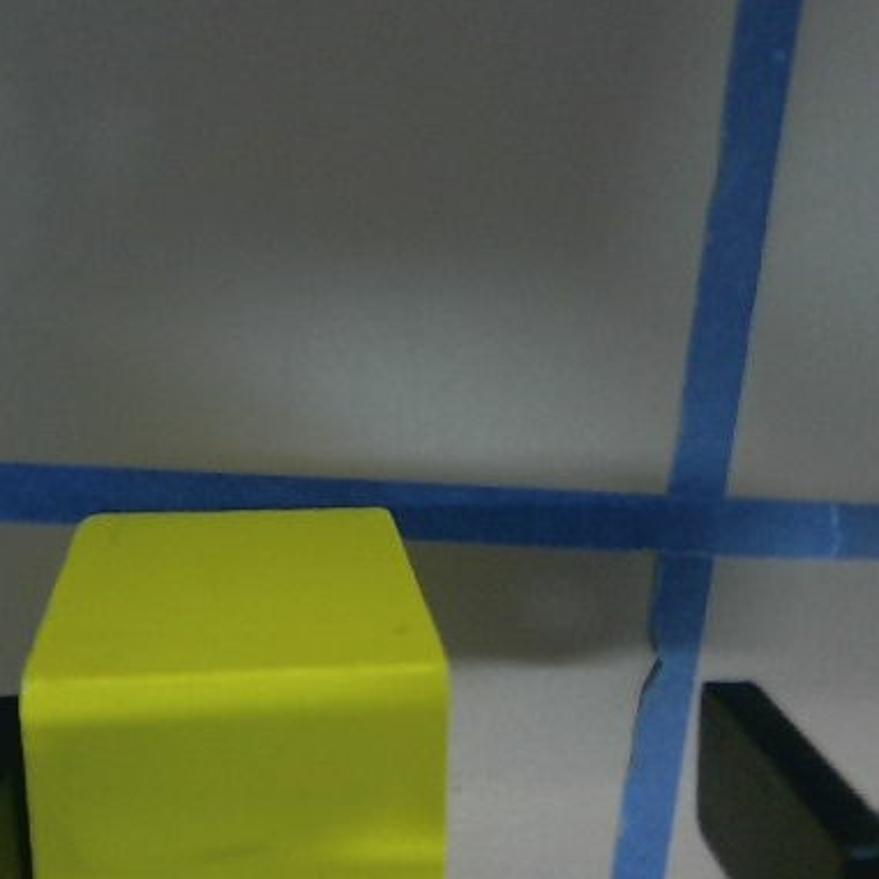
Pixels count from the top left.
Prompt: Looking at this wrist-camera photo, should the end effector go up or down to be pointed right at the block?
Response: up

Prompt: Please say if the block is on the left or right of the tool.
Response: left

